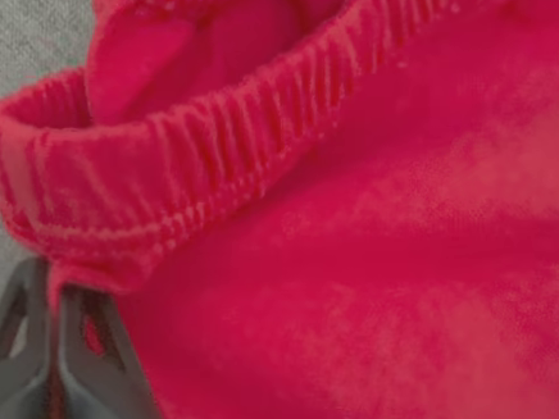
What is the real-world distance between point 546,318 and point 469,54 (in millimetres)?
47

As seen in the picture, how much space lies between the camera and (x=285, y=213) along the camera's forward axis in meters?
0.117

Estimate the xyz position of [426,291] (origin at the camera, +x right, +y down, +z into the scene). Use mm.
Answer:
(24, 14, 120)

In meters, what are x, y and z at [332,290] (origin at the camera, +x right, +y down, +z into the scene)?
(0.009, 0.014, 0.118)

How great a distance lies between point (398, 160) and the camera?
119 mm

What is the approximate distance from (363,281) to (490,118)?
0.114 feet

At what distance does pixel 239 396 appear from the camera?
117mm

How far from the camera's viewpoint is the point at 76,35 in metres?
0.134

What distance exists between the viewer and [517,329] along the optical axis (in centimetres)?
12.2

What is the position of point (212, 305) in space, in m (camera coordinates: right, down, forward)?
(-0.012, 0.017, 0.116)

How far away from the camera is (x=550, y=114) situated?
0.124 meters

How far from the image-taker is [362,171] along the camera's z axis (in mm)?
119

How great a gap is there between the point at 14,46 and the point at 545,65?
10.0 centimetres

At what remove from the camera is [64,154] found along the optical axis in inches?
3.08

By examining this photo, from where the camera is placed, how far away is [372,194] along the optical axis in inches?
4.63

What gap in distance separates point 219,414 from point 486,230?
0.055m

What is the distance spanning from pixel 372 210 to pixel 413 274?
0.043 ft
